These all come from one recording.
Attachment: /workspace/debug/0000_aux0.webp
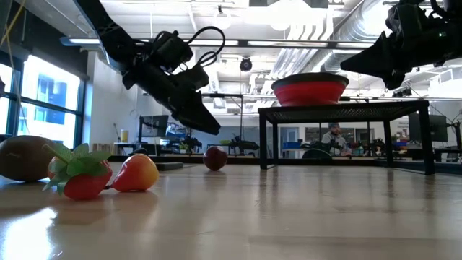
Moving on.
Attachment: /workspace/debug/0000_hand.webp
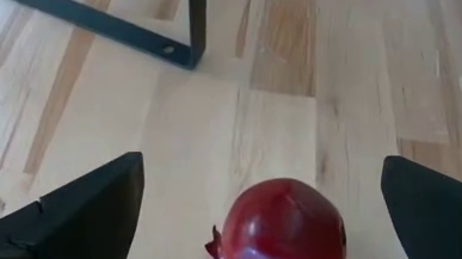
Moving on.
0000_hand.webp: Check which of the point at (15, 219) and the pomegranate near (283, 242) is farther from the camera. The pomegranate near (283, 242).
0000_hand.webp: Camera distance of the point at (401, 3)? About 26.7cm.
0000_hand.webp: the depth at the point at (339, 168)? About 19.8cm.
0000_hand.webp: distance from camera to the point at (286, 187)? About 14.7cm.
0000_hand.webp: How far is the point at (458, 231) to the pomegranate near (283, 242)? About 6.8cm.
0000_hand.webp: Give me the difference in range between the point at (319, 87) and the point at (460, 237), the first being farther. About 14.8cm.
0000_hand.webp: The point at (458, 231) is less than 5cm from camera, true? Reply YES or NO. NO.
